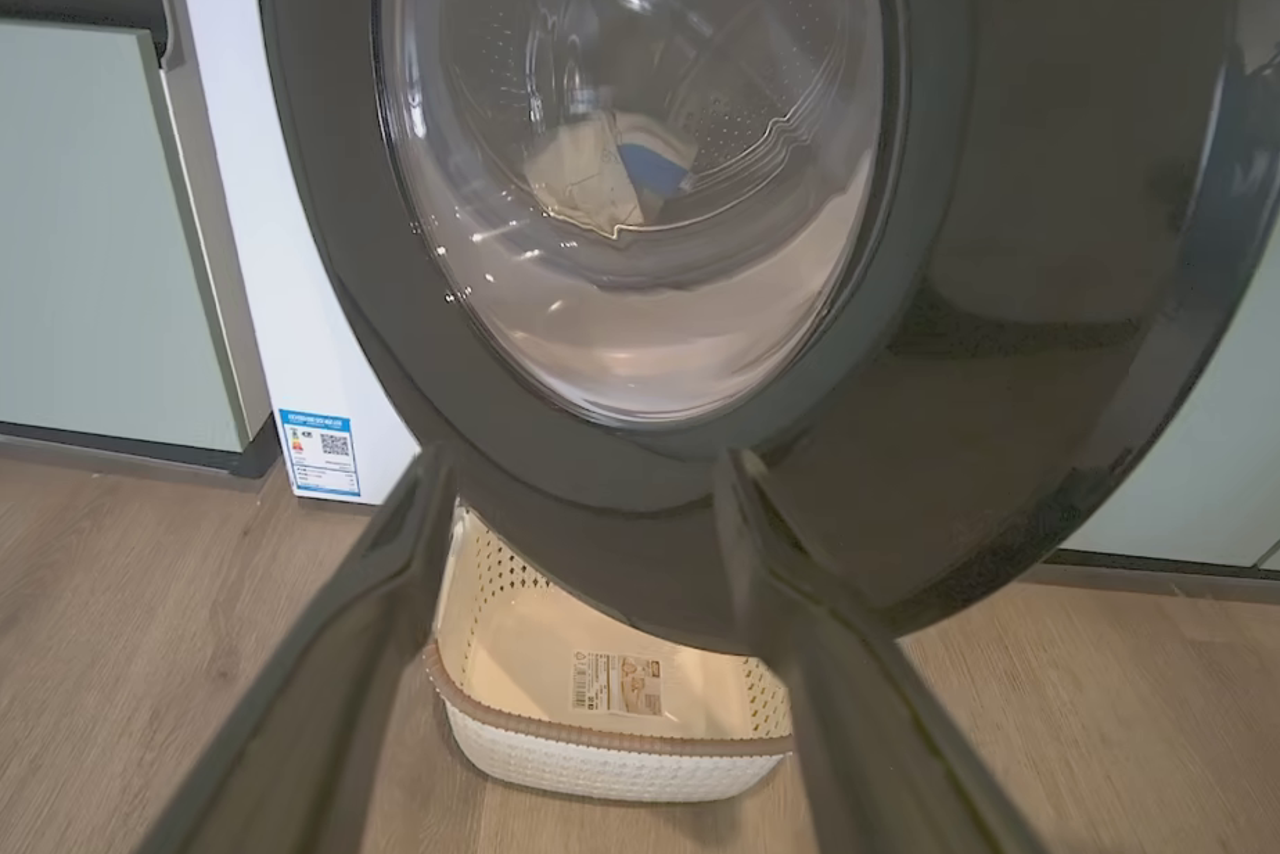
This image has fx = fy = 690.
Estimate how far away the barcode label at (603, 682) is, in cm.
60.5
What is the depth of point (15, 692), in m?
0.543
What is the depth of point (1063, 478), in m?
0.161
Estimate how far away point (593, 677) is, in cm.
59.4
